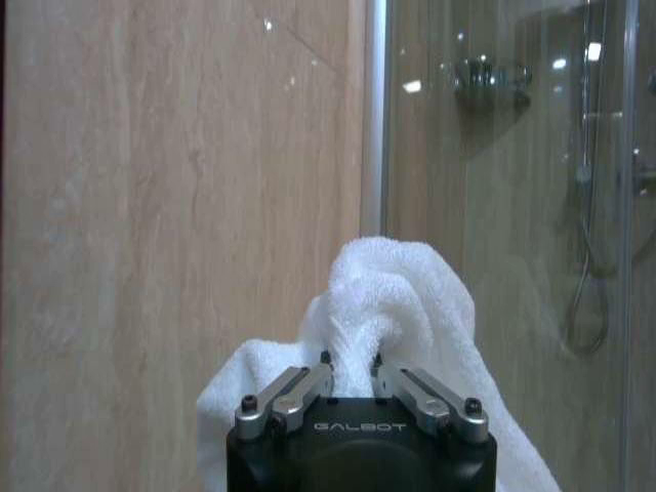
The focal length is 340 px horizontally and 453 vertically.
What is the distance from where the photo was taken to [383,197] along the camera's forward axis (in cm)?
65.9

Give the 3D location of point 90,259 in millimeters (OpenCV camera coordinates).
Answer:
(-211, 8, 289)

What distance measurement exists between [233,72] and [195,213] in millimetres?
140

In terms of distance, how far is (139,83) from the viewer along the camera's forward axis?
1.045ft

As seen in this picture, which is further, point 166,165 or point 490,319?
point 490,319

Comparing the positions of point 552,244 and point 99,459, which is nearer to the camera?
point 99,459

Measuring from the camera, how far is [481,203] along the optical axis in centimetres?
56.5

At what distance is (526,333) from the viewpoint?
52.3 cm

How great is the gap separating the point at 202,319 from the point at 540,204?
0.503 metres

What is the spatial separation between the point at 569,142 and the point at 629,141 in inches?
2.66

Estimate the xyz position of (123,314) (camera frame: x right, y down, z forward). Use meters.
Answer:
(-0.197, 0.046, 0.313)

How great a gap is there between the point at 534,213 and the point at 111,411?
0.583 metres

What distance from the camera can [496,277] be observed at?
0.549m

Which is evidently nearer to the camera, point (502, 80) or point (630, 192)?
point (630, 192)

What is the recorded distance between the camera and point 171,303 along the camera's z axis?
351mm

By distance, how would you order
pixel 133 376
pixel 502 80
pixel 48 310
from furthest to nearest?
1. pixel 502 80
2. pixel 133 376
3. pixel 48 310

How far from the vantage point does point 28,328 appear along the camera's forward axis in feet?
0.843

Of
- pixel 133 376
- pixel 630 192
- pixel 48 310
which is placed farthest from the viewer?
pixel 630 192

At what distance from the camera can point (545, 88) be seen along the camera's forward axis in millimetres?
516

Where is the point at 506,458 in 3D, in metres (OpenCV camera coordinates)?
(0.101, 0.091, 0.192)

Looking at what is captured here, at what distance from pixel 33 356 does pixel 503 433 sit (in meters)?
0.342

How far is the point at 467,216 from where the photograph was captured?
577mm

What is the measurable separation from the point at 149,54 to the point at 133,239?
135mm
